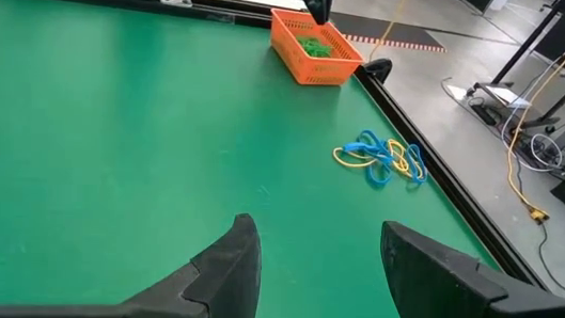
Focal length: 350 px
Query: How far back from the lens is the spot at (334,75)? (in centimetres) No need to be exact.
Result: 56 centimetres
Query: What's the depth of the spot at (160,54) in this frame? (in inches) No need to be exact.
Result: 20 inches
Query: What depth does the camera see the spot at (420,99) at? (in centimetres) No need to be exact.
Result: 259 centimetres
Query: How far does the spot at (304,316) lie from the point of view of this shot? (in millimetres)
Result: 291 millimetres
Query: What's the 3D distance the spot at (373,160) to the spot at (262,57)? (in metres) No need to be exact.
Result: 0.26 metres
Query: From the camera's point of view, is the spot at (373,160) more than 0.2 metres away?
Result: yes
